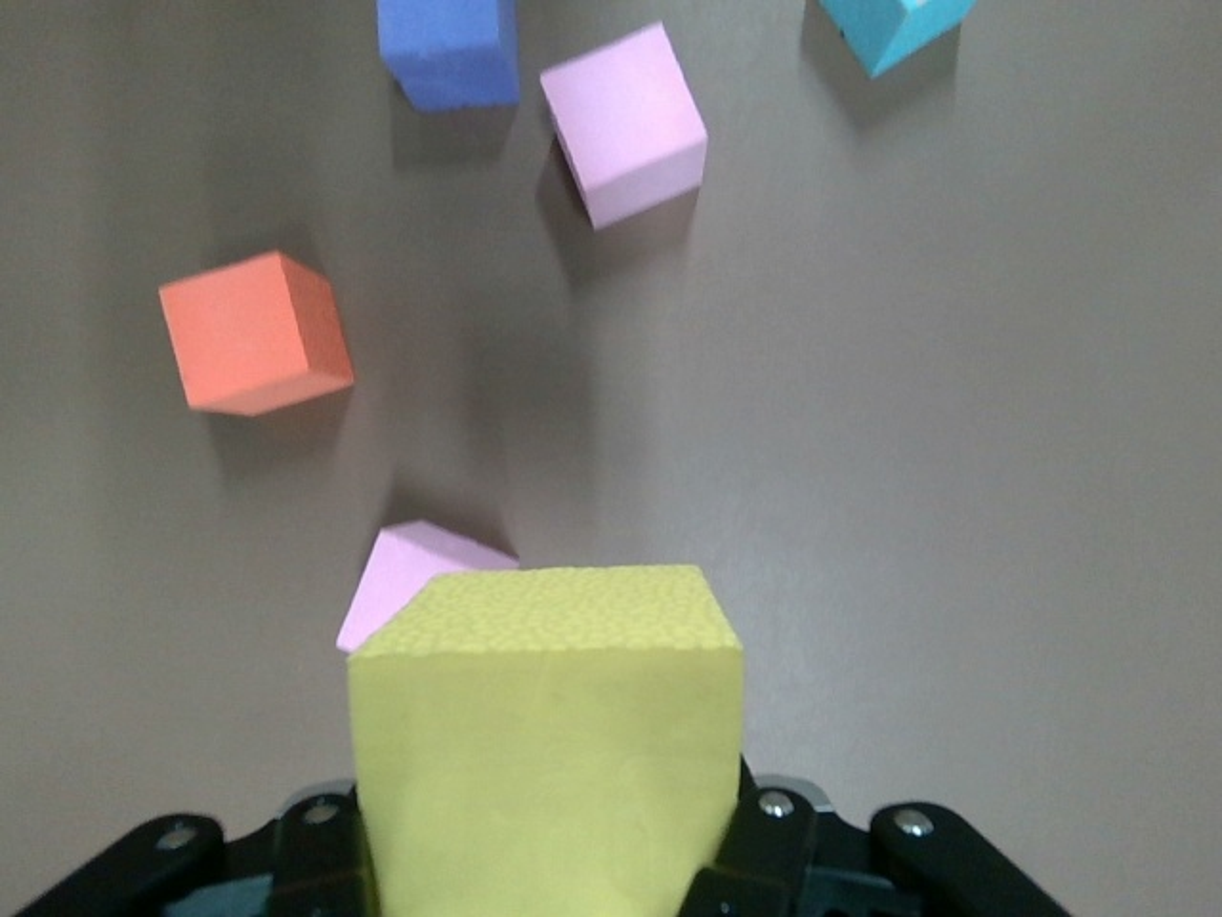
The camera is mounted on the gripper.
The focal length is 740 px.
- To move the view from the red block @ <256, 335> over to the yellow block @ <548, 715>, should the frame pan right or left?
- right
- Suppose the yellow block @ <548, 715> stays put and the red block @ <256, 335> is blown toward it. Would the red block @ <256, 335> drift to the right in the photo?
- yes
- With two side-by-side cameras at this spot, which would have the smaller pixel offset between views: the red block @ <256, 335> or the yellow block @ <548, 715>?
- the red block
